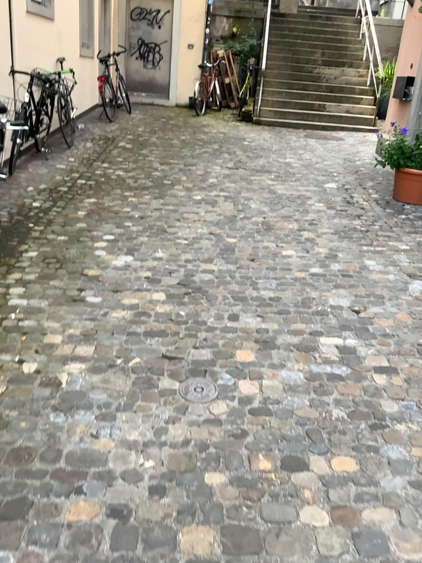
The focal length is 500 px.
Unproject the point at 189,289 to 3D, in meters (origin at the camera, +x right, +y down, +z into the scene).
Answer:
(-0.14, 0.06, 3.31)

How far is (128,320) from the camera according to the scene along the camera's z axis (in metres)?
2.94

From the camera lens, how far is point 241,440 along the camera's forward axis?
2117 millimetres

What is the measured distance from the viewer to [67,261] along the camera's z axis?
11.9 feet

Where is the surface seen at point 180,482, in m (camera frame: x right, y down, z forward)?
(-0.12, 0.76, 1.90)

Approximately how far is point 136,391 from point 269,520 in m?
0.88

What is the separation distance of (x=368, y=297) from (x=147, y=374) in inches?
65.5

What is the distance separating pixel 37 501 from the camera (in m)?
1.80

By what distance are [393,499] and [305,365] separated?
858mm

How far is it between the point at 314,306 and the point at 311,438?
121 centimetres

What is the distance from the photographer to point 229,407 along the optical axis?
230cm

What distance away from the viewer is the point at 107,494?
184cm

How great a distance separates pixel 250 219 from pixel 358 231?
0.97 m

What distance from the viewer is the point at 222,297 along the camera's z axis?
3.25m

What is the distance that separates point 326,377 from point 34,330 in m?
1.60

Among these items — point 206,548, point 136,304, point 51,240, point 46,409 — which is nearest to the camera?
point 206,548

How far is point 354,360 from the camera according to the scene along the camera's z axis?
269 centimetres

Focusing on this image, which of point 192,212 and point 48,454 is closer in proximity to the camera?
point 48,454

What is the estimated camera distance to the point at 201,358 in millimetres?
2639

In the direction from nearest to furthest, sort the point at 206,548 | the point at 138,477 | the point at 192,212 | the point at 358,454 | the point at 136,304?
1. the point at 206,548
2. the point at 138,477
3. the point at 358,454
4. the point at 136,304
5. the point at 192,212

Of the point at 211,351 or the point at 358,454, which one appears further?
the point at 211,351

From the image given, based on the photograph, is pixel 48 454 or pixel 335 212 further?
pixel 335 212

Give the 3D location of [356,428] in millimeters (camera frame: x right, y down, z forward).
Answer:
(635, 642, 2202)
